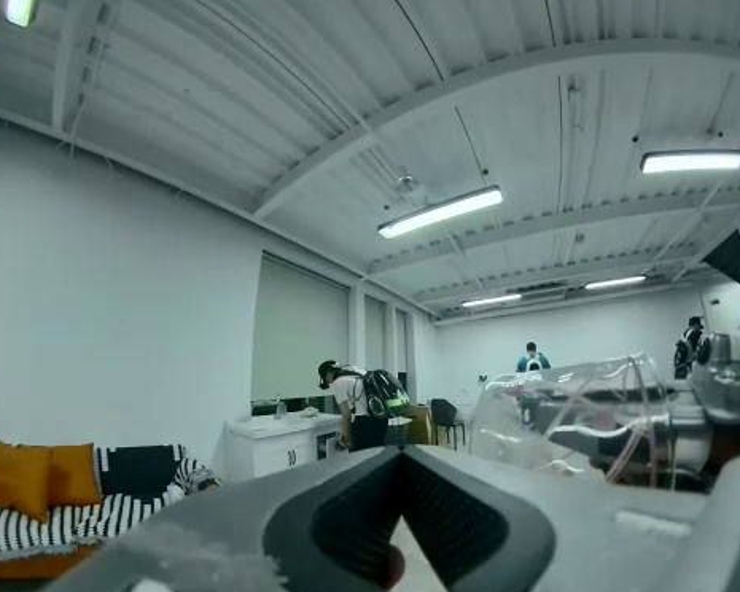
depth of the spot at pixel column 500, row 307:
461 centimetres.
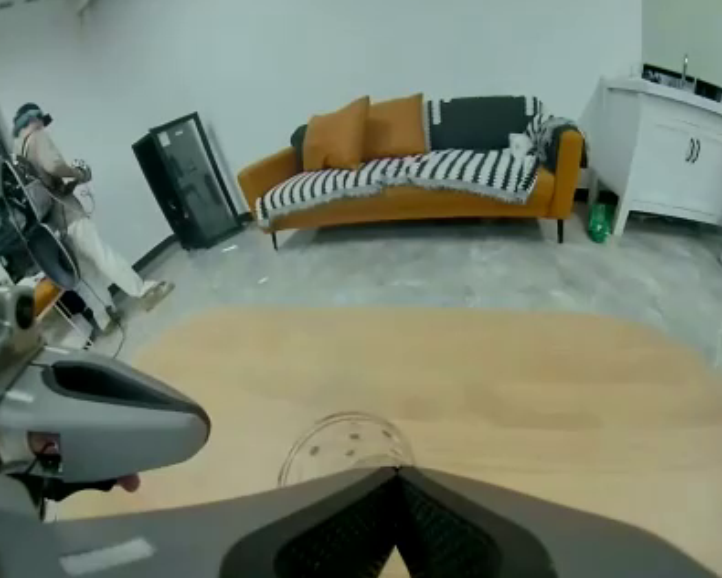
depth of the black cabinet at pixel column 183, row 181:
207 centimetres.
